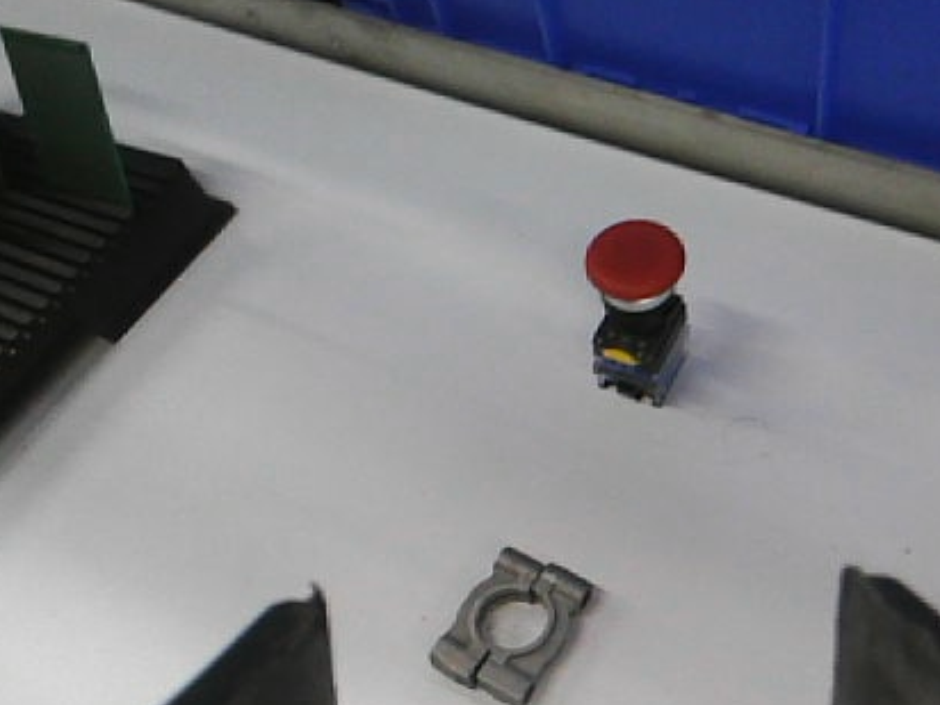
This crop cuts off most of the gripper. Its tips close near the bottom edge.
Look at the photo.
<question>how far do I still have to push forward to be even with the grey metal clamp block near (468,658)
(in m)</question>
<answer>0.241 m</answer>
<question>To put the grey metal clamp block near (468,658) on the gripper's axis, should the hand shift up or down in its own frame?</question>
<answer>down</answer>
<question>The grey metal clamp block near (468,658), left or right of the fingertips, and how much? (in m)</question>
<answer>0.038 m left</answer>
